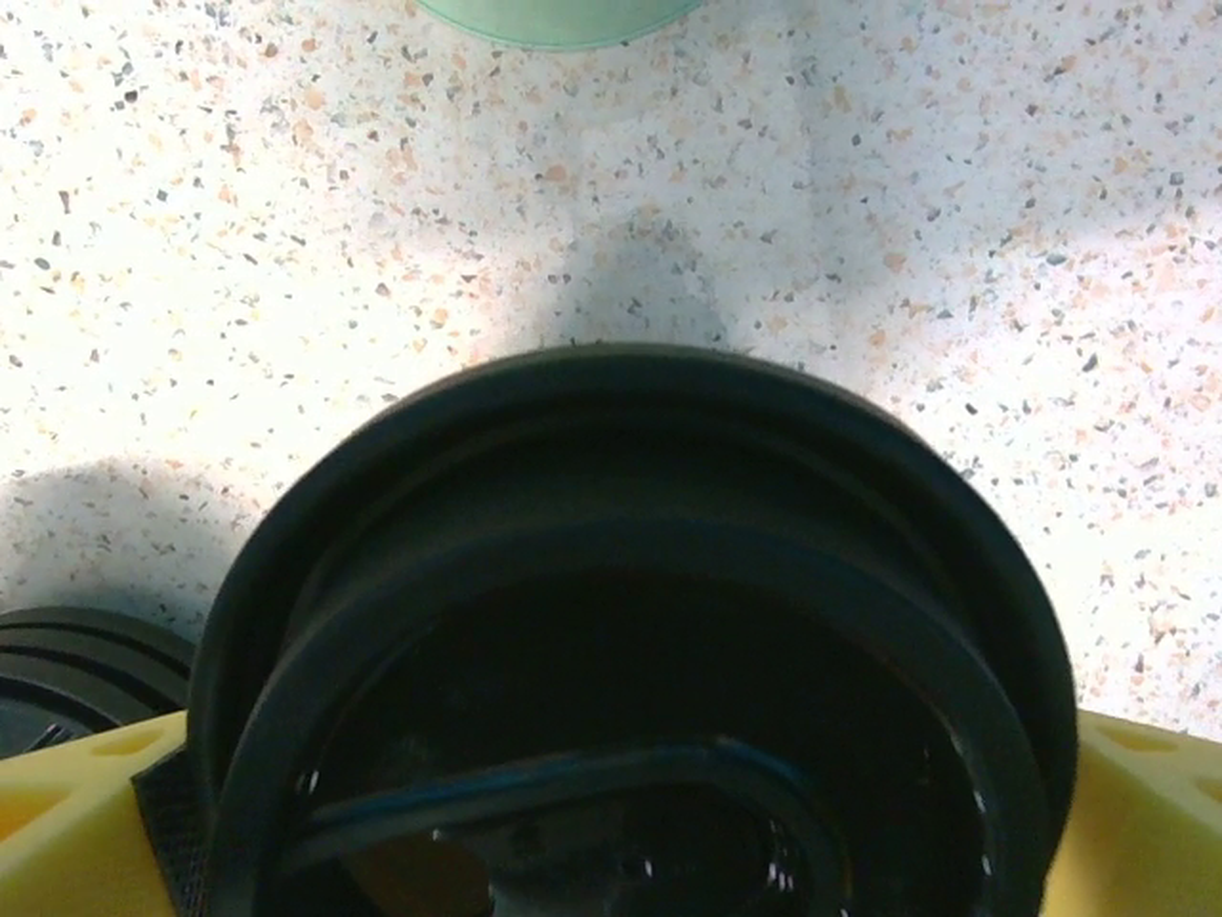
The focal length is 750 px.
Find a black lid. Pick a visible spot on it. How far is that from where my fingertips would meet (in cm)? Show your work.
Where the fingertips would meet: at (624, 744), depth ≈ 9.3 cm
Black lid: at (631, 633), depth ≈ 6.0 cm
Ahead = object depth - fingertip depth = 6.0 - 9.3 = -3.3 cm
Right of the fingertips ≈ 0.0 cm
Down from the fingertips ≈ -2.1 cm
Distance = √(ahead² + right² + down²) = √((-3.3)² + 0.0² + (-2.1)²) = 3.9 cm
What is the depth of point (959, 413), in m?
0.175
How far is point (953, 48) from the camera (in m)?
0.155
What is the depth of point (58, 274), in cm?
16.8
